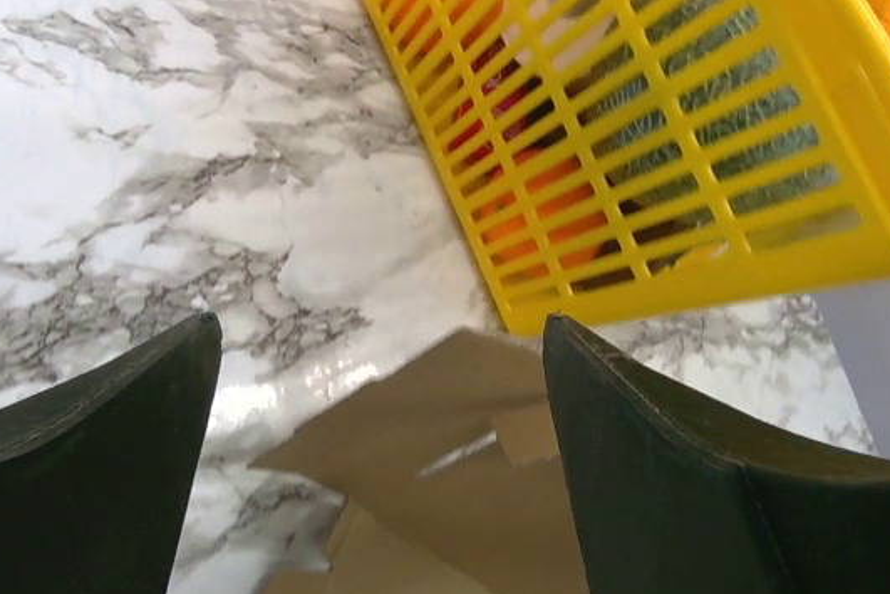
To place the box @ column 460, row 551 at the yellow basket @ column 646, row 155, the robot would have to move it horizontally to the right in the image.
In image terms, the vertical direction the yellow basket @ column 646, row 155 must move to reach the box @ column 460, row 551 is down.
